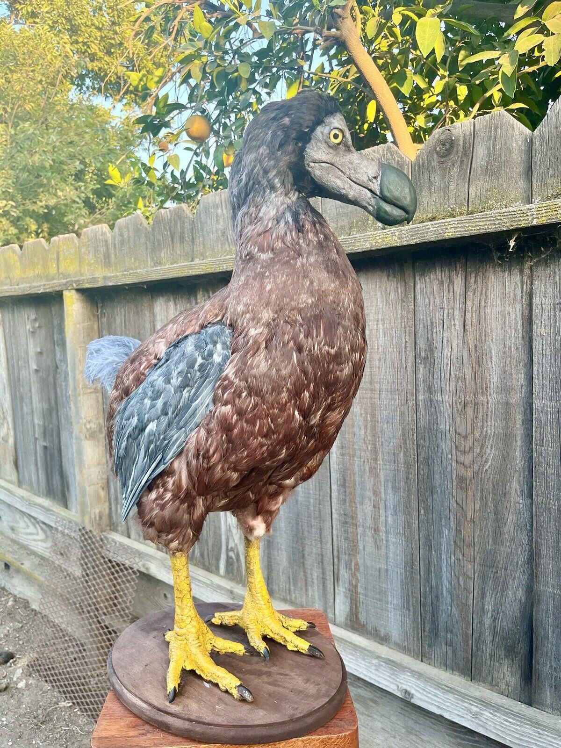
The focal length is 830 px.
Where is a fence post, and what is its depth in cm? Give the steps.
Position in the image: (85, 413)
Opposite edges: (76, 292), (94, 528)
Span in the image = √((94 − 76)² + (528 − 292)²) = 237 px
Real span ≈ 95.0 cm
Depth = focal length × real span ÷ span in the image = 830 × 95.0 ÷ 237 = 332.7 cm
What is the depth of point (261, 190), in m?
1.637
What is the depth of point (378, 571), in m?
2.375
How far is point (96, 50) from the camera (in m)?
3.422
